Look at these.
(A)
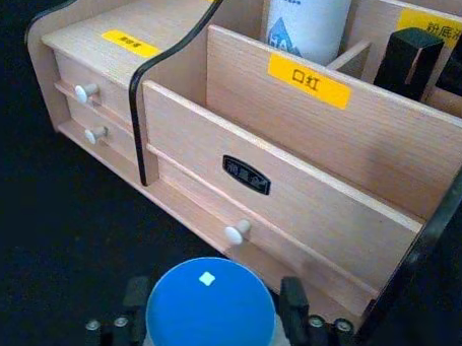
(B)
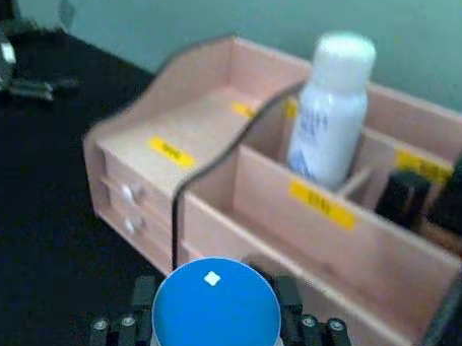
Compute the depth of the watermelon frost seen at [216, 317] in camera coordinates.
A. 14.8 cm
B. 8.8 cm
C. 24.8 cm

A.

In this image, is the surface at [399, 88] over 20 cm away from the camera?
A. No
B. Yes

B.

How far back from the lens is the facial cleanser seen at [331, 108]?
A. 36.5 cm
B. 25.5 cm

B.

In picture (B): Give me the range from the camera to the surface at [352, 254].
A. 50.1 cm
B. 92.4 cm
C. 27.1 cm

C.

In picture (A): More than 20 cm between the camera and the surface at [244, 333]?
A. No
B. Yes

A.

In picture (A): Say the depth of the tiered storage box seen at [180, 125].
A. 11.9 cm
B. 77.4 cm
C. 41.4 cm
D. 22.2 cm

D.

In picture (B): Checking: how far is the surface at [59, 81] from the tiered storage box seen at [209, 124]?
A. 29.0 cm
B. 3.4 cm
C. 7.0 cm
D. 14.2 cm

D.

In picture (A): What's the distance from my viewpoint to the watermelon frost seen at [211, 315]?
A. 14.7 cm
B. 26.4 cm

A.

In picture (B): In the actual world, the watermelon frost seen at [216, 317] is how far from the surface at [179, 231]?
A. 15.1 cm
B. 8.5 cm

A.

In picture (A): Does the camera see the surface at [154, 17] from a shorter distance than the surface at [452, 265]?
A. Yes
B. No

B.

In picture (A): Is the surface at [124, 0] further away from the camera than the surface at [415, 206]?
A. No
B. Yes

B.

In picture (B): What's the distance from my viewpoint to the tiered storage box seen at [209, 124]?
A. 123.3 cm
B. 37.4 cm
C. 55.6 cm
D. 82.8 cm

B.

